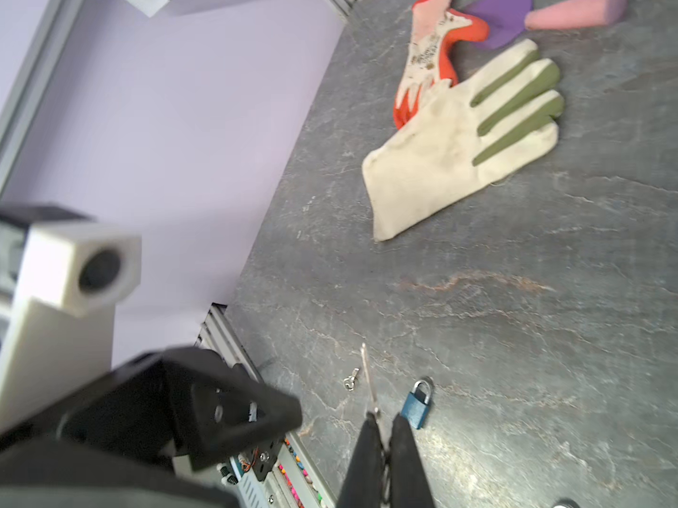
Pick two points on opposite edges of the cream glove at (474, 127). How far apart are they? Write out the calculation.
True size ≈ 24.8 cm
Edge pixels: (366, 186), (554, 85)
Size in the image = √((554 - 366)² + (186 - 85)²) = 213 px
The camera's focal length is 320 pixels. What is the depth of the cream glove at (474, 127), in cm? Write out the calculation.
Depth = focal length × true size / size in the image = 320 × 24.8 / 213 = 37.3 cm
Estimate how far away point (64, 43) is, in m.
0.484
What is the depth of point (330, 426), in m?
0.405
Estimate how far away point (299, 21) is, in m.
0.696
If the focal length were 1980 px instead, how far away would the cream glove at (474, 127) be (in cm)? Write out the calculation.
Depth = focal length × true size / size in the image = 1980 × 24.8 / 213 = 230.5 cm
